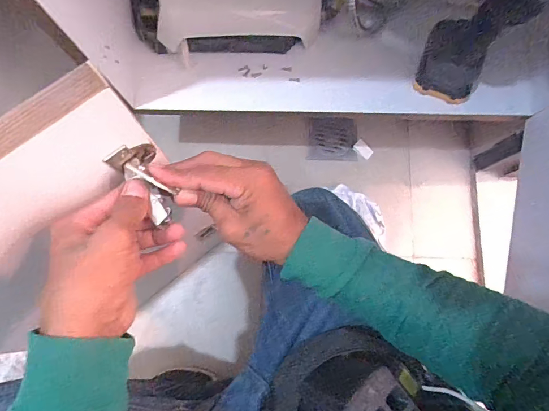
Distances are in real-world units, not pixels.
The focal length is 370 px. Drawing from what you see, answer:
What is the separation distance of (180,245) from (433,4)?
0.450 metres

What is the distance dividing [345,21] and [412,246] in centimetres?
44.1

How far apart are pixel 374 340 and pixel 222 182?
212 millimetres

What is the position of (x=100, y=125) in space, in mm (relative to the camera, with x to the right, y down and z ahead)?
(-134, -62, 284)

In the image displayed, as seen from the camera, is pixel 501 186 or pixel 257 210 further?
pixel 501 186

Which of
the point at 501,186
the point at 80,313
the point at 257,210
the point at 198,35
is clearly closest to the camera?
the point at 80,313

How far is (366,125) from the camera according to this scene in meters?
0.759

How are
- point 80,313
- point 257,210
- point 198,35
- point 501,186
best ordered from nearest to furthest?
point 80,313 < point 257,210 < point 198,35 < point 501,186

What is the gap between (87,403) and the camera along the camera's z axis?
254mm

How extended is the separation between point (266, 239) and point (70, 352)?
6.52 inches

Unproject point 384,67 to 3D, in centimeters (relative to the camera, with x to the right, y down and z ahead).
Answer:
(16.8, -21.2, 56.4)

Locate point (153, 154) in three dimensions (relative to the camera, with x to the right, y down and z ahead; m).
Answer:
(-0.118, -0.050, 0.360)

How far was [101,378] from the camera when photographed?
0.262 m

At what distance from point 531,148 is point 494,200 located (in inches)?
7.72

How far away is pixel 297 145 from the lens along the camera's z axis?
772 mm

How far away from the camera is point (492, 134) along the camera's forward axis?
26.27 inches

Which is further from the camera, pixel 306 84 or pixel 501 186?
pixel 501 186

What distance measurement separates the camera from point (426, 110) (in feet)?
1.888

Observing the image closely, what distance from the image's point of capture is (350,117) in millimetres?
759

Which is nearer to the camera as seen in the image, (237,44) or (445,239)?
(237,44)

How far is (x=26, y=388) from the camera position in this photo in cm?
23.4

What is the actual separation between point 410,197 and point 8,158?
682 mm

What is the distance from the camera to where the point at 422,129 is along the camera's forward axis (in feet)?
2.442
